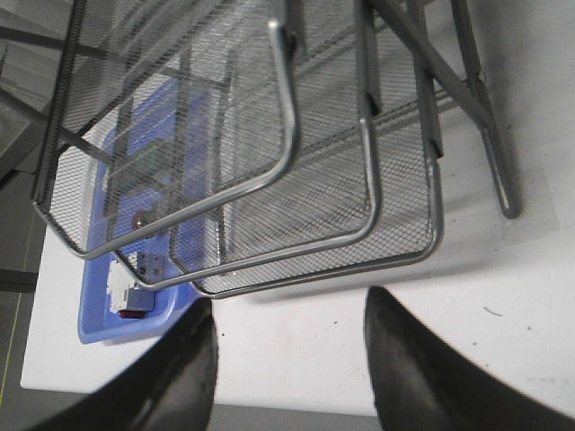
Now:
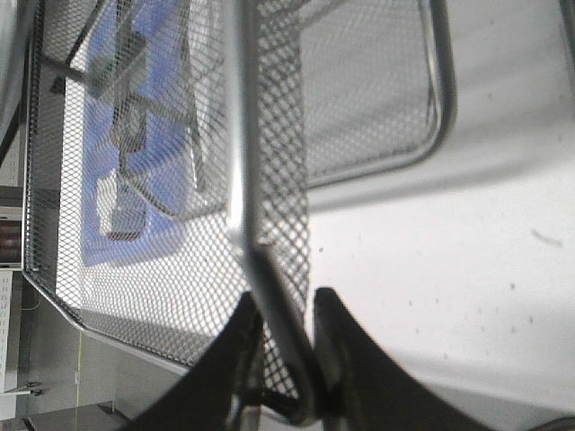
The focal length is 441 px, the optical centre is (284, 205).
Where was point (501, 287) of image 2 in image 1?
[467, 344]
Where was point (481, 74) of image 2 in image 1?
[447, 206]
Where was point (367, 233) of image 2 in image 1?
hidden
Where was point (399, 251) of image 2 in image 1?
hidden
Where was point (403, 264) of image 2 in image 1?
hidden
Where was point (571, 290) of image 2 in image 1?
[510, 344]
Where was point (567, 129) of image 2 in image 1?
[500, 244]
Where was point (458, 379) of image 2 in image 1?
hidden
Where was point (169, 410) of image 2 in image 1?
on the gripper
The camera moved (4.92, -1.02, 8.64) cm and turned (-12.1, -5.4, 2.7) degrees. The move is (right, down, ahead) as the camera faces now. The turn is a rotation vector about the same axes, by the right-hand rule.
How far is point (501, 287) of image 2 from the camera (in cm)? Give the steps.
Same point in image 1: (467, 344)
Lens distortion: small
Without the rotation = (467, 344) rotated by (12.1, 5.4, -2.7) degrees = (513, 241)
Parallax in y = 241 - 287 = -46 px
Pixels from centre = 241 - 205 = 36 px
Depth = (focal length * move down - pixels from centre * move ahead) / parallax = (441 * (-1.02) - 36 * 8.64) / (-46) = (-449.82 - 311.04) / (-46) = -760.86 / (-46) = 16.5 cm
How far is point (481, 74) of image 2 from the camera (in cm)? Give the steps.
Same point in image 1: (447, 206)
Lens distortion: small
Without the rotation = (447, 206) rotated by (12.1, 5.4, -2.7) degrees = (499, 100)
Parallax in y = 100 - 74 = 26 px
Pixels from centre = 100 - 205 = -105 px
Depth = (focal length * move down - pixels from centre * move ahead) / parallax = (441 * (-1.02) - (-105) * 8.64) / 26 = (-449.82 - (-907.2)) / 26 = 457.38 / 26 = 17.6 cm
